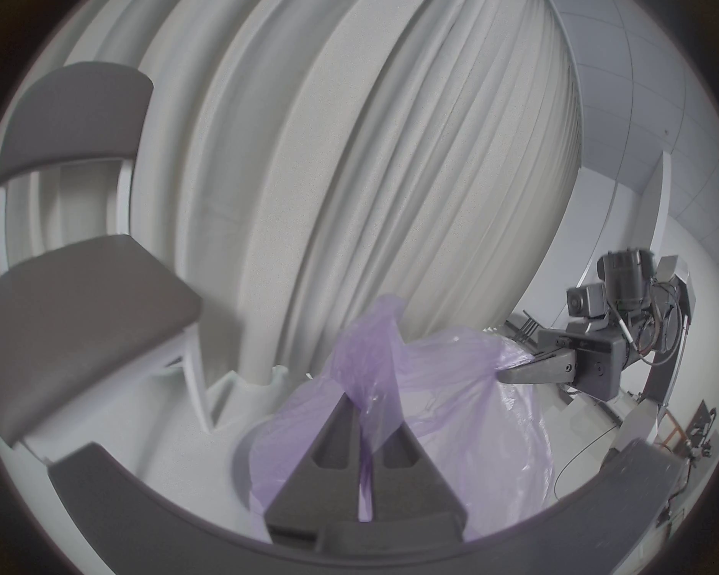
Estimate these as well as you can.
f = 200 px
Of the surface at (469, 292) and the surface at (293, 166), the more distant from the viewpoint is the surface at (469, 292).
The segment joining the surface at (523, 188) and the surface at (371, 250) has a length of 99.1 cm.
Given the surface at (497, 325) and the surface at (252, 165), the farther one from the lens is the surface at (497, 325).
